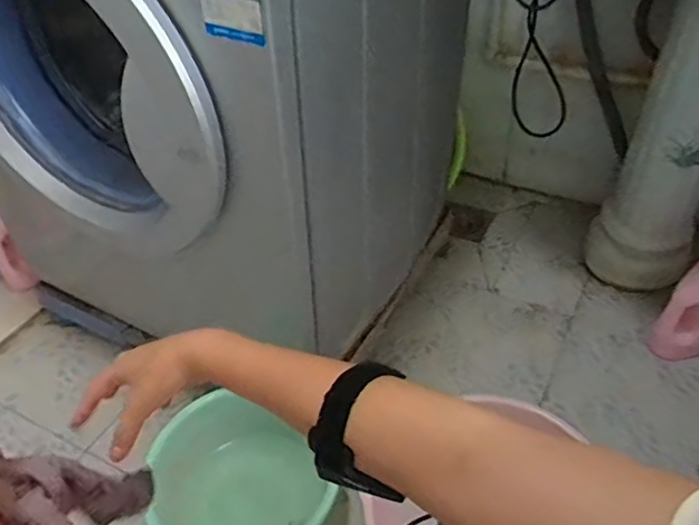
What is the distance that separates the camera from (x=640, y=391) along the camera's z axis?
3.424 ft

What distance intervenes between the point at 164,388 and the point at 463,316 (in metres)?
0.756

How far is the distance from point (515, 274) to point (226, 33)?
0.849m

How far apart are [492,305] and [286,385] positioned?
823 mm

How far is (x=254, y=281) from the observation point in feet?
2.635

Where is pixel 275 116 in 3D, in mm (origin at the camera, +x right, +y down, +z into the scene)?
(-69, -135, 591)

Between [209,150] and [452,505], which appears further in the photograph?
[209,150]

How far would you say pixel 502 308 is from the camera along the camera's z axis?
1.185 m

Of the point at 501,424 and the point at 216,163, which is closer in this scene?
the point at 501,424

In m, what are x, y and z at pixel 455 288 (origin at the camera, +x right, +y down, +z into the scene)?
(0.200, 0.048, 1.195)

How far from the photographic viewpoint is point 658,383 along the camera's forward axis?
3.452ft

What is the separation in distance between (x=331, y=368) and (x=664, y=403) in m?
0.817

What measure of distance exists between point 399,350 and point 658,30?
66.6 centimetres

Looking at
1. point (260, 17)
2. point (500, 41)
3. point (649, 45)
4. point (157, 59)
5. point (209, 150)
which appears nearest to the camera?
point (260, 17)

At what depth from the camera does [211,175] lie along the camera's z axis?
65.5 centimetres

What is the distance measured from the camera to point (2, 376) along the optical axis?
1.086m

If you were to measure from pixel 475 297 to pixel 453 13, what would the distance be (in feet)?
1.644

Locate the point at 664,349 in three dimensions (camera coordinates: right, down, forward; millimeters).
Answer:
(530, 147, 1067)

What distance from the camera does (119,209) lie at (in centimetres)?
81.6

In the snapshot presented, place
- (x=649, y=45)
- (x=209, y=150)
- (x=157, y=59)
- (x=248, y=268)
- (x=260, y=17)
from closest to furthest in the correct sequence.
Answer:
(x=260, y=17)
(x=157, y=59)
(x=209, y=150)
(x=248, y=268)
(x=649, y=45)

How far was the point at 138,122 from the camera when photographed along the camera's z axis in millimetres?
634

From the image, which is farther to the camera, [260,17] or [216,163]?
[216,163]

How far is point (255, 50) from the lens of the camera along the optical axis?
0.545 meters
